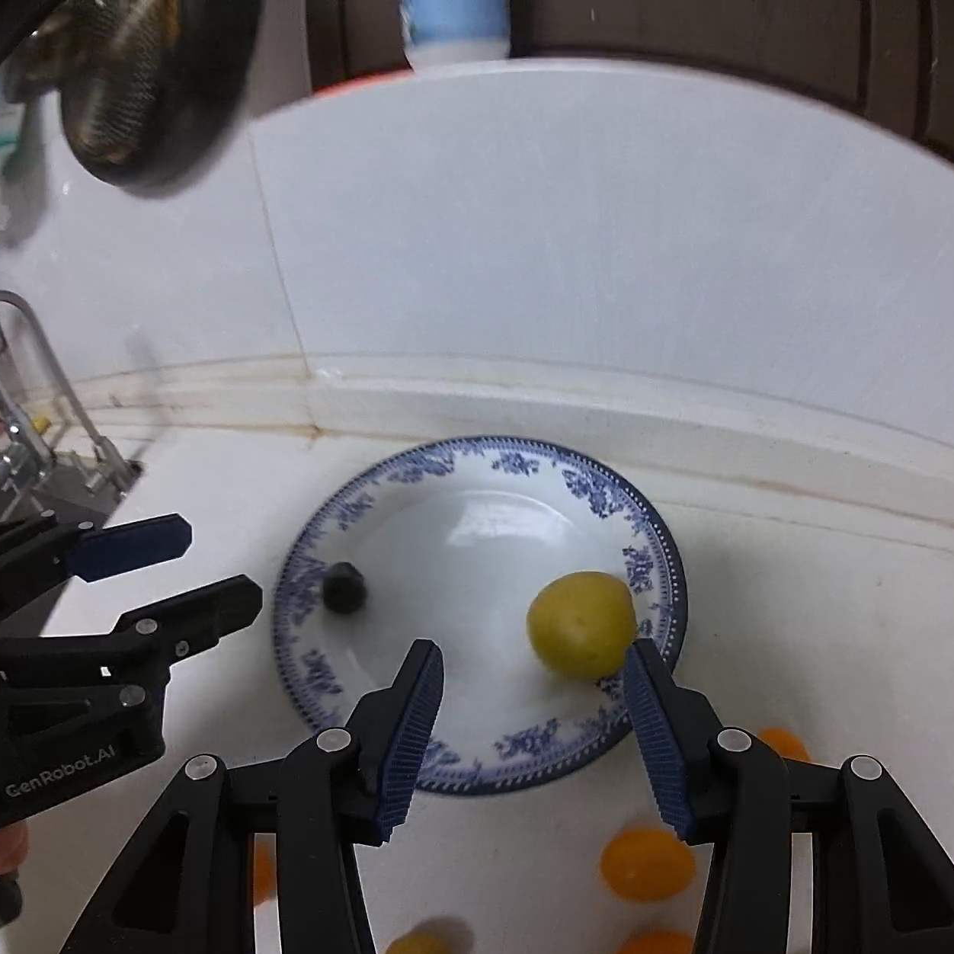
Question: Reading the image from its left edge, does the small dark fruit at (344, 587) come later than the yellow fruit at (581, 625)?
(A) no
(B) yes
Answer: (A)

Question: If the gripper were lined up over the small dark fruit at (344, 587) but meant to reach the yellow fruit at (581, 625), which way should it shift in the image, right or left?
(A) right
(B) left
Answer: (A)

